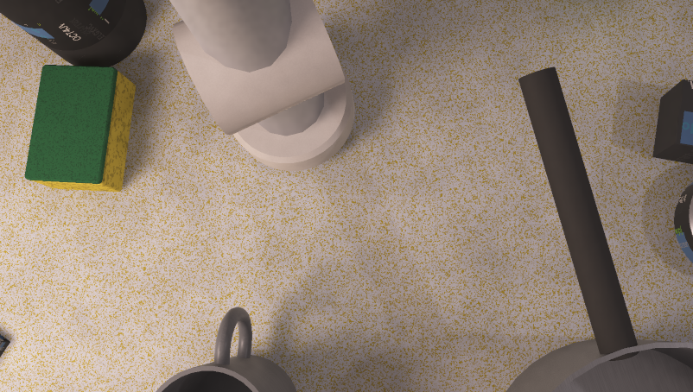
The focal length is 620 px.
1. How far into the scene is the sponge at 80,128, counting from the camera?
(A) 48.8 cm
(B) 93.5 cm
A
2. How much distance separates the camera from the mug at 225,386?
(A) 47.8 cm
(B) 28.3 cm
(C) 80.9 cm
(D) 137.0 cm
A
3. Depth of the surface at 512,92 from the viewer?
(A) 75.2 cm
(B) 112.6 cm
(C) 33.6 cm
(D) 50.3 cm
D
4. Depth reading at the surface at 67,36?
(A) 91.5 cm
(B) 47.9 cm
B
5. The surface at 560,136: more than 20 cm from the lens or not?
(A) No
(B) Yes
B
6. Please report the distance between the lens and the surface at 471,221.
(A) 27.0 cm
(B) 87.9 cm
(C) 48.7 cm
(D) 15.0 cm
C
